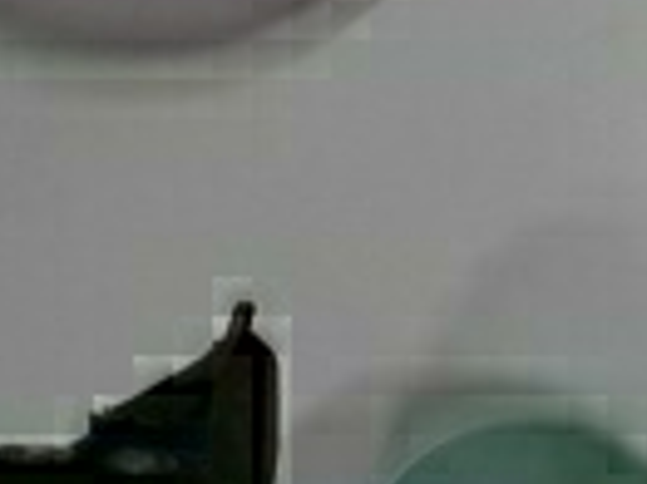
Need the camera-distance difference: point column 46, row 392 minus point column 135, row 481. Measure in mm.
Approximately 384 millimetres
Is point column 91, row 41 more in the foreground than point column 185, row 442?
No
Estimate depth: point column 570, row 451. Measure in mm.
Approximately 519 millimetres
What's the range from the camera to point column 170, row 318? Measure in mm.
Approximately 510 millimetres
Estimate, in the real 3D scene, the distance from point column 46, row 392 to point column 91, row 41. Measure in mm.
Approximately 115 millimetres
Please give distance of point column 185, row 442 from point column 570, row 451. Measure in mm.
Approximately 406 millimetres
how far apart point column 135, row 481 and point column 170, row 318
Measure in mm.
Approximately 391 millimetres
